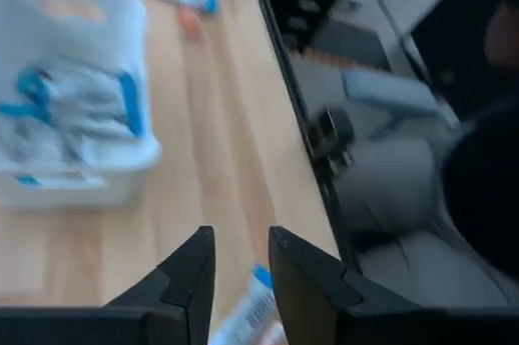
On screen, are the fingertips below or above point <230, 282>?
above
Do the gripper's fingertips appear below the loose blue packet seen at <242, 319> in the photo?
no
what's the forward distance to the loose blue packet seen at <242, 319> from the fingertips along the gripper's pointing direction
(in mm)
114
